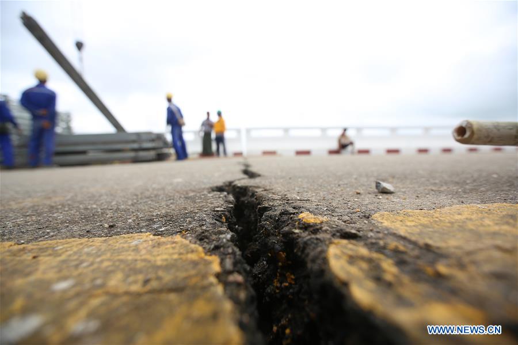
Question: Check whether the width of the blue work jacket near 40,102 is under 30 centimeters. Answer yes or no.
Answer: no

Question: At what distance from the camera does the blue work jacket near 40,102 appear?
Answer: It's roughly 4.896 meters from the lens.

